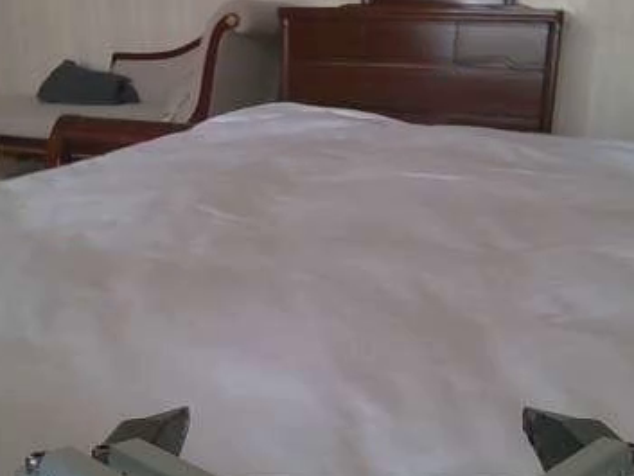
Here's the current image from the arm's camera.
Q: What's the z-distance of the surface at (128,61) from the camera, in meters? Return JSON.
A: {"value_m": 3.70}
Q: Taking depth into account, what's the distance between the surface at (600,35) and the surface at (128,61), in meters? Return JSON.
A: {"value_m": 2.30}
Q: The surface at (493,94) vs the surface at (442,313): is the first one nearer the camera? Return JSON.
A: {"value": false}
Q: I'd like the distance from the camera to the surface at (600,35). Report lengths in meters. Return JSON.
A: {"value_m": 2.98}
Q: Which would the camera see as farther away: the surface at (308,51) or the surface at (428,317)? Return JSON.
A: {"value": "surface at (308,51)"}
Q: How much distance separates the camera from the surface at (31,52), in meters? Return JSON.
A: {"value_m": 4.02}
